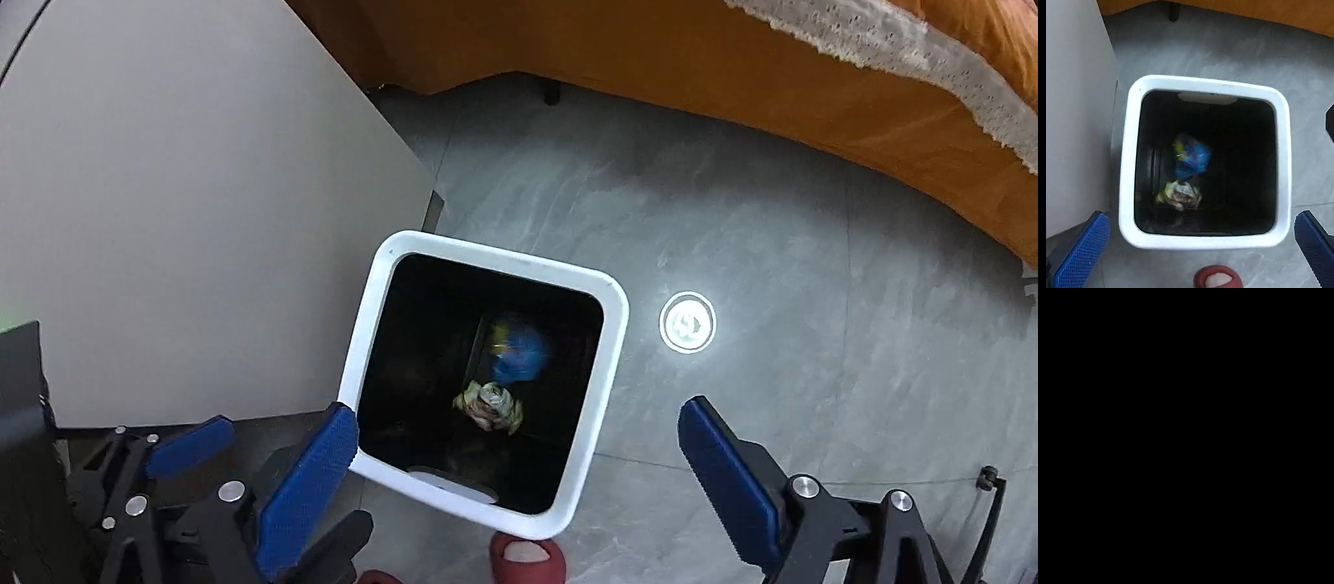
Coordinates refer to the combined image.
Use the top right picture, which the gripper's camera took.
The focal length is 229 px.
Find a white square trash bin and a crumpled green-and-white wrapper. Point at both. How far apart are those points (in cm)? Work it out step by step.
White square trash bin: pixel (1129, 164), depth ≈ 25.5 cm
Crumpled green-and-white wrapper: pixel (1179, 194), depth ≈ 47.0 cm
Difference in the image plane ≈ 8.2 cm
Depth difference = 47.0 - 25.5 = 21.5 cm
Straight-line distance = sqrt(difference in the image plane^2 + depth difference^2) = sqrt(8.2^2 + 21.5^2) = 23.0 cm
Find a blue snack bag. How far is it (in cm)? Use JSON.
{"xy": [1192, 158], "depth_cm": 45.6}
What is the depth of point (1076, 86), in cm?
26.1
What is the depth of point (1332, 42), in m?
0.70
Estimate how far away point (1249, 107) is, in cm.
32.2
